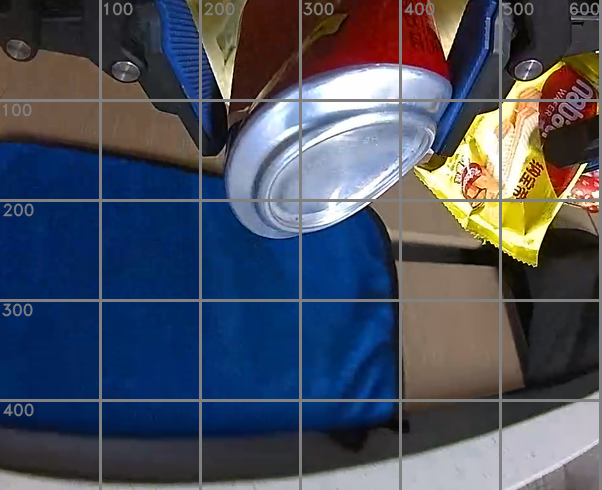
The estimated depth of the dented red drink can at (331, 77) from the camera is 3.3 inches.
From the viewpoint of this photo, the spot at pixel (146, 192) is 11.0 inches away.
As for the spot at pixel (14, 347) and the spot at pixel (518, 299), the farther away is the spot at pixel (518, 299).
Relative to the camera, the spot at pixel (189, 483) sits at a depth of 7.2 inches.
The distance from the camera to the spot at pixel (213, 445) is 8.7 inches.
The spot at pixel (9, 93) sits 11.0 inches from the camera.
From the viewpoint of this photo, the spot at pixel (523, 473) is 9.4 inches away.
